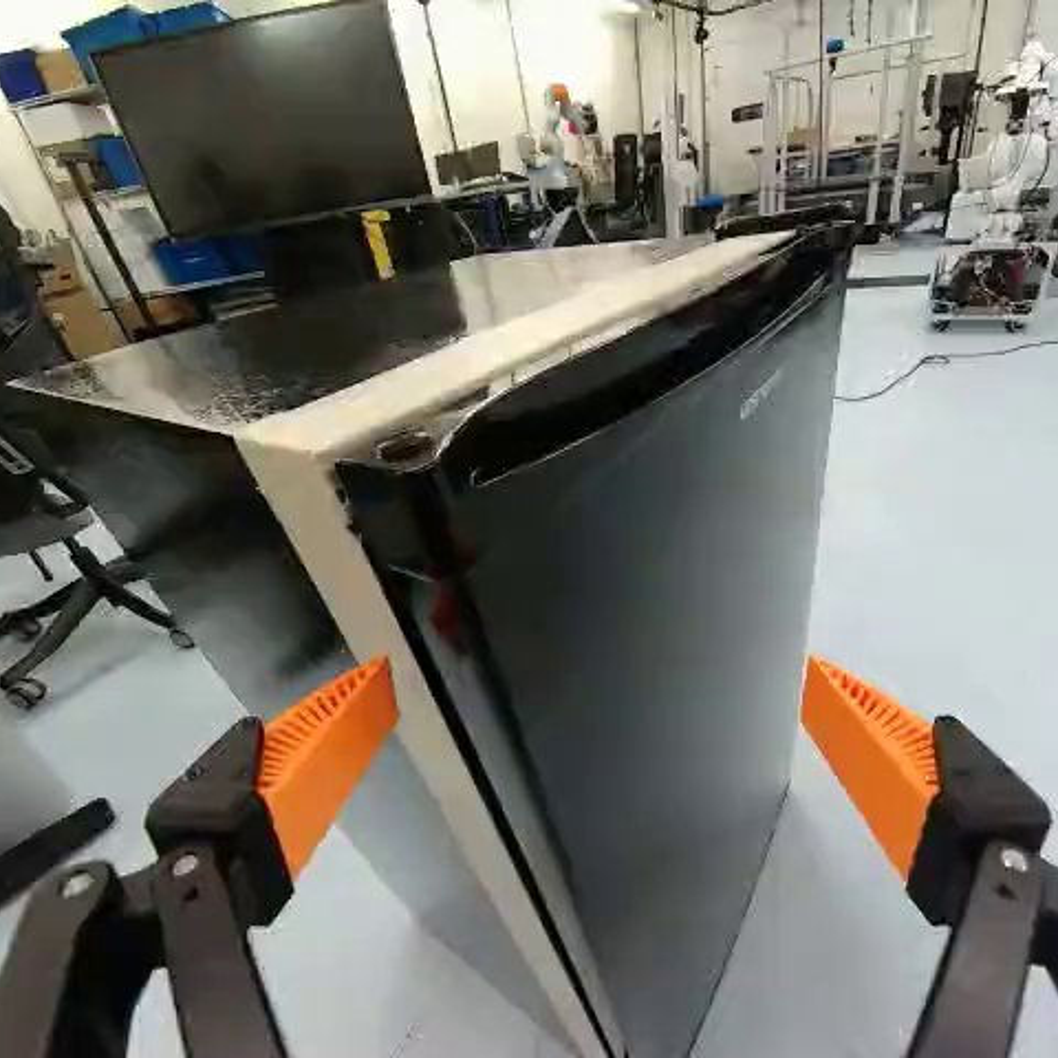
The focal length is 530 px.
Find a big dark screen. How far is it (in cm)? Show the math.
Position in the image: (263, 113)
Endpoints: (131, 145), (404, 94)
Size in pixels = √((404 - 131)² + (145 - 94)²) = 278 px
Physical size ≈ 128.5 cm
Distance = focal length × physical size / size in pixels = 530 × 128.5 / 278 = 245.0 cm
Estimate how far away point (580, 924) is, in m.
0.271
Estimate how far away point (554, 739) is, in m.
0.203
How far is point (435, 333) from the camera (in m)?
0.248
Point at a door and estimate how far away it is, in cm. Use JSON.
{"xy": [649, 574], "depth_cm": 23.6}
